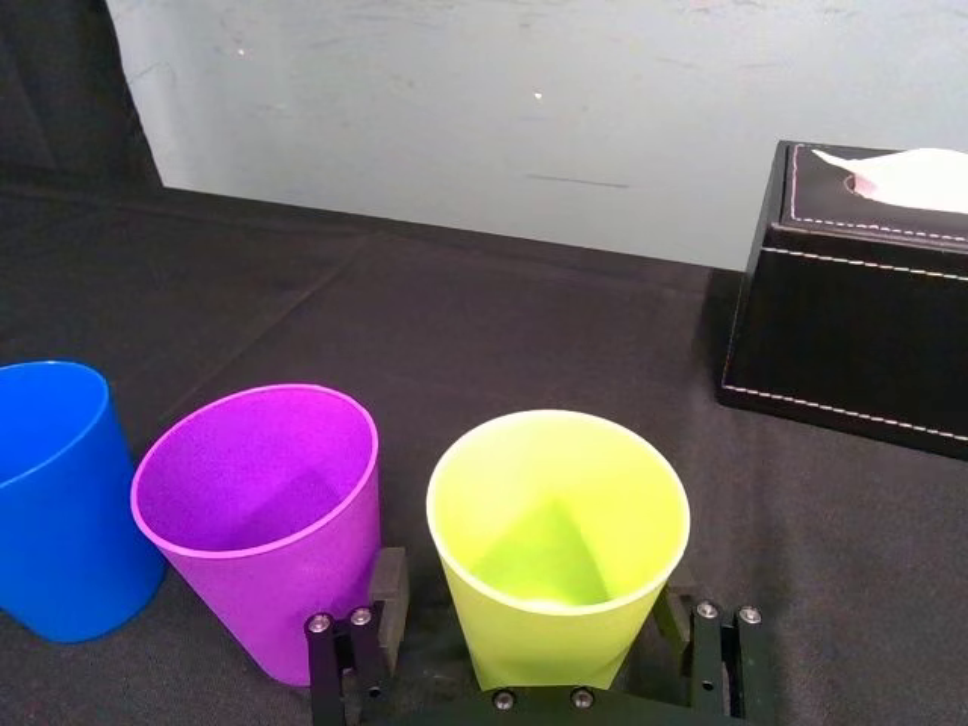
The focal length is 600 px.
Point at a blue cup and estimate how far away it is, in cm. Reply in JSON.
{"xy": [53, 484], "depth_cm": 16.3}
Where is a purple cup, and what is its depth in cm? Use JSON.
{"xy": [265, 501], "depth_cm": 20.1}
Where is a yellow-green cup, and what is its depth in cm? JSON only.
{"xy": [558, 522], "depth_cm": 18.8}
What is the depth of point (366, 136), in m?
0.76
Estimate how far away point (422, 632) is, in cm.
20.5
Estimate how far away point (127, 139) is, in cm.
73.0
